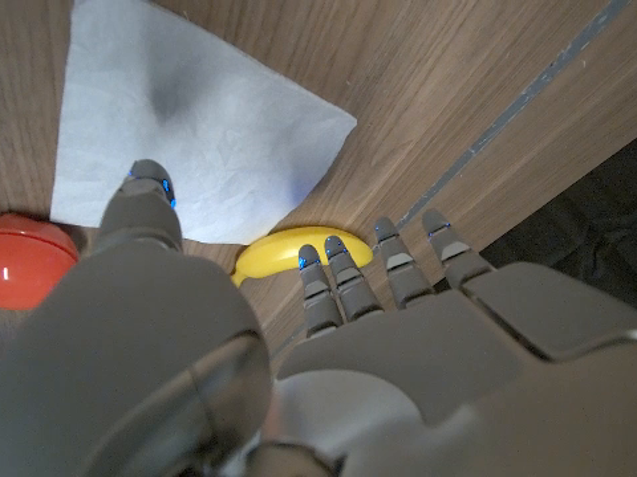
1. So how far away from us is the small red ball at pixel column 11, row 263 in this picture?
6.9 inches
2. is the napkin at pixel column 189, row 126 behind the spot at column 437, row 174 depth-wise
(yes/no)
No
3. Say how much deeper the spot at column 187, row 251 sits than the spot at column 64, row 49.
5.3 inches
